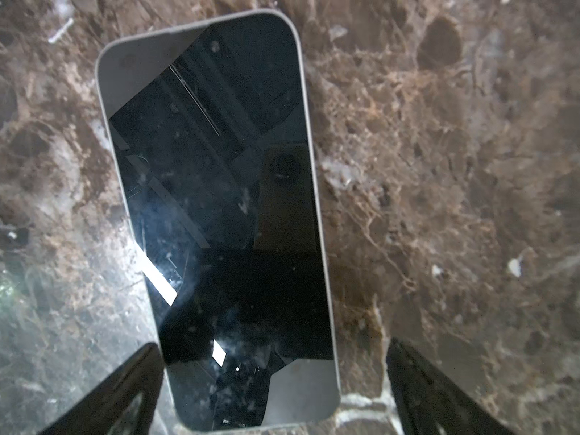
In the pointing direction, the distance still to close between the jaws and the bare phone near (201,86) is 0.03 m.
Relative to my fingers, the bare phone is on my left.
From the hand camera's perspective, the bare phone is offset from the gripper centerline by 0.09 m up.
